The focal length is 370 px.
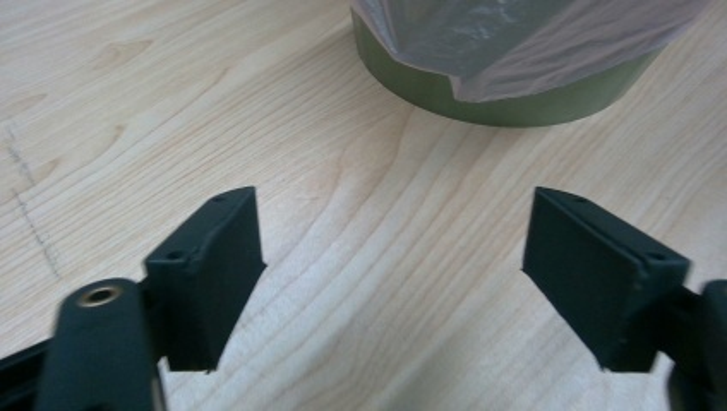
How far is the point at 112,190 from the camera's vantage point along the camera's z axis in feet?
0.560

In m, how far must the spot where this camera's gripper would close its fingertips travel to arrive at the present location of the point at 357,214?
0.047

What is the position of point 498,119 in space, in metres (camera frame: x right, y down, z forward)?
(0.064, -0.042, 0.178)

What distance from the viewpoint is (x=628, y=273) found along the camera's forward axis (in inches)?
2.51

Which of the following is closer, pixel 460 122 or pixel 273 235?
pixel 273 235

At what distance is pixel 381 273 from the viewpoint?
144 millimetres

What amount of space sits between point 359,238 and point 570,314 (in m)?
0.086

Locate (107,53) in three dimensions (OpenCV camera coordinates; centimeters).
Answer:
(-16.0, -9.5, 23.0)

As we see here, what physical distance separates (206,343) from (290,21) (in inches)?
8.84

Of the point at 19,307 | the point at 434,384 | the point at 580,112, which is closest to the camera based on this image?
the point at 434,384

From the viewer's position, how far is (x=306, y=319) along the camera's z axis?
0.135 meters

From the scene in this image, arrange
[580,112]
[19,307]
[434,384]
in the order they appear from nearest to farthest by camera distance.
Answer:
[434,384] → [19,307] → [580,112]

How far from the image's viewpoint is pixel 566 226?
0.261 ft

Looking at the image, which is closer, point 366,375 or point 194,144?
point 366,375

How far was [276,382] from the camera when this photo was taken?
0.124 m

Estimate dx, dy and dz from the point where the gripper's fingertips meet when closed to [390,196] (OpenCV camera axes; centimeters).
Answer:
(0.2, -1.2, 4.9)

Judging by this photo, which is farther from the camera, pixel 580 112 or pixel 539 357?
pixel 580 112

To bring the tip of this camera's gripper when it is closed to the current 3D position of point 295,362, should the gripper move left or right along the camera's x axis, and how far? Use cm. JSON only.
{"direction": "left", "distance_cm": 3.3}

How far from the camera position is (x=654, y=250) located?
0.207 feet

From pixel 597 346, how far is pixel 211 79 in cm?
21.6

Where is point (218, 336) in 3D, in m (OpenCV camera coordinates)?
(-0.029, 0.026, 0.075)

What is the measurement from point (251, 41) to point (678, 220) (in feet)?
0.783

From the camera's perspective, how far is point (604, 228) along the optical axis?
71 millimetres

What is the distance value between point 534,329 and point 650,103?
141 mm

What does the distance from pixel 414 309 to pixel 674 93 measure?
0.181 metres

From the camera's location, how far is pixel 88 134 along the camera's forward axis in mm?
191

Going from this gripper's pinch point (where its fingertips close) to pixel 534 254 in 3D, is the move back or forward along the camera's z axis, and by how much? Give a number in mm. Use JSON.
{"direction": "back", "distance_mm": 21}
